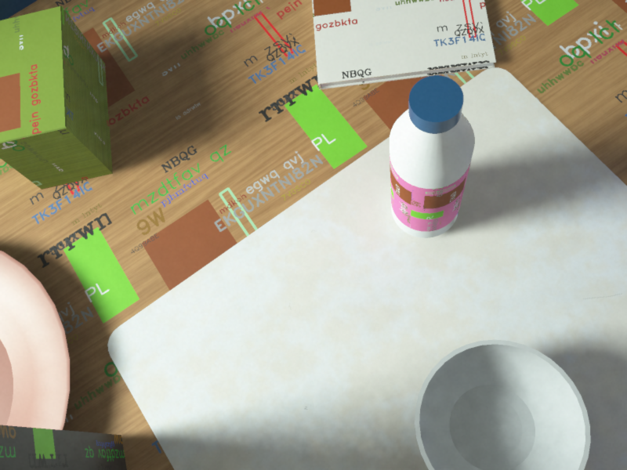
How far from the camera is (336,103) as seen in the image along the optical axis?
0.54 meters

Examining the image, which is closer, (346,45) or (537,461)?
(537,461)

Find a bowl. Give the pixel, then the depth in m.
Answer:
(501,411), 0.434 m

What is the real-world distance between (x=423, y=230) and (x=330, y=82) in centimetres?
15.8

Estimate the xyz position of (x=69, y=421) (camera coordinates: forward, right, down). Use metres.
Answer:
(0.475, -0.186, 0.142)

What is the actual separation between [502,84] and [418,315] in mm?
210

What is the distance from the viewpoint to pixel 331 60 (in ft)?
1.78

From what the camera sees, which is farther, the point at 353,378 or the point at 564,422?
the point at 353,378

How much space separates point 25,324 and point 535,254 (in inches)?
15.73

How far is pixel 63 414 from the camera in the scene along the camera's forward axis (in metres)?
0.45

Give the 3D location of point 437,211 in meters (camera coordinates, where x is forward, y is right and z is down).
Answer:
(0.435, 0.086, -0.017)

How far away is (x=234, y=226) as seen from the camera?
511mm

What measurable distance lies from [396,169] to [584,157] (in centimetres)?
18.6

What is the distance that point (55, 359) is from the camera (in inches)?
18.61

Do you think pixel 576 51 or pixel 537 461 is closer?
pixel 537 461

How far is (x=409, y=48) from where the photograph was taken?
53.7cm

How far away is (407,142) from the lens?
0.37 meters

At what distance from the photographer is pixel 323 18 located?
21.99 inches
